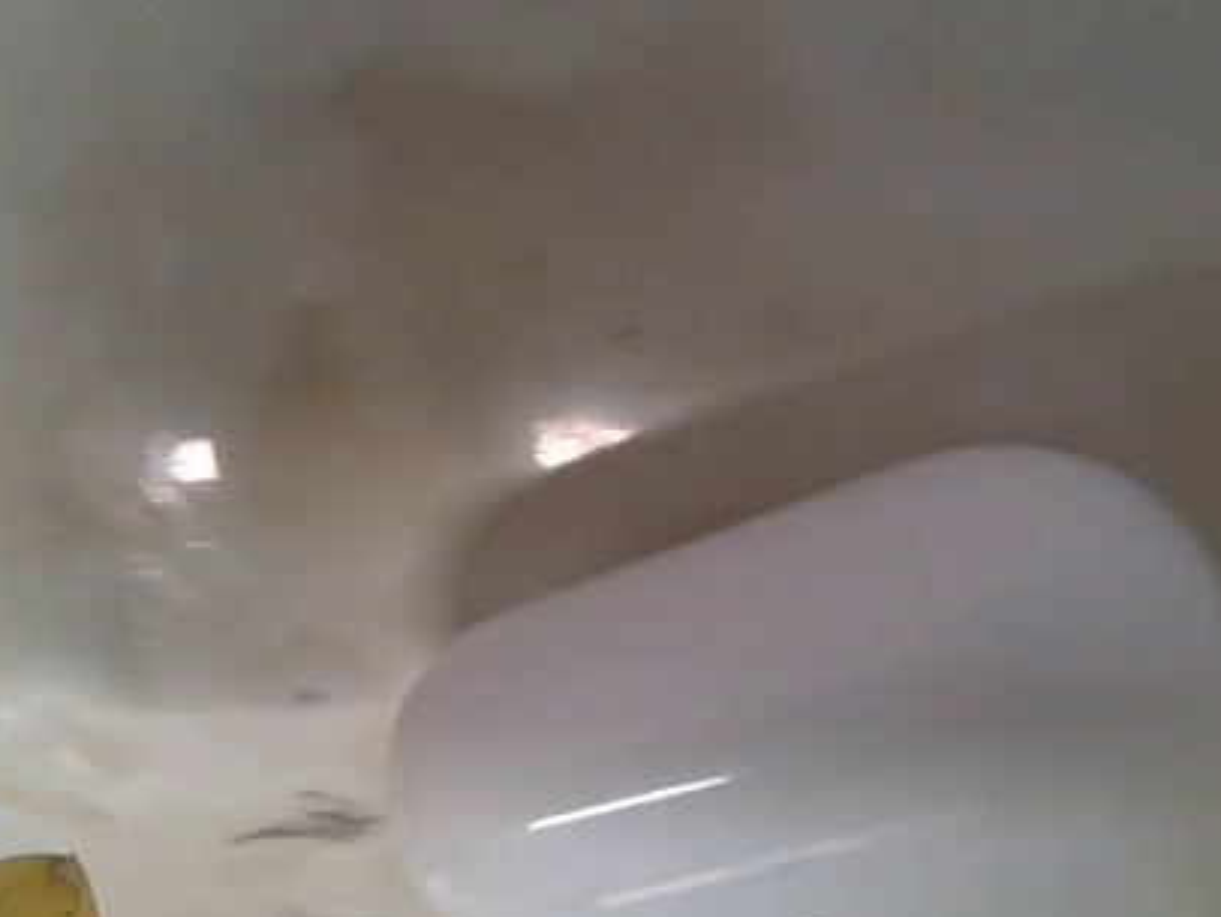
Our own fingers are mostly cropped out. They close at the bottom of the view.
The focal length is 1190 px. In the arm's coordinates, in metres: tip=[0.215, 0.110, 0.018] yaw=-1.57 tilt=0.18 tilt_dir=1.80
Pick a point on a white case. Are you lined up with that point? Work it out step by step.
White case: at (840, 756)
Where the gripper would land: (652, 913)
Error right in the picture ~ 0.014 m
Error up in the picture ~ 0.021 m
Picture right, in the arm's axes = (cos(yaw), sin(yaw)) = (cos(-1.57), sin(-1.57)) = (0.001, -1.000)
Picture up, in the arm's axes = (-sin(yaw), cos(yaw)) = (1.000, 0.001)
Move = error right * picture right + error up * picture up = 0.014 * (0.001, -1.000) + 0.021 * (1.000, 0.001) = (0.021, -0.014) m
Target = tip + move = (0.215, 0.110) + (0.021, -0.014) = (0.236, 0.096) m
Distance to move = sqrt(0.021**2 + (-0.014)**2) = 0.025 m
Lined up (within 0.02 m)? 0.025 >= 0.02, so no
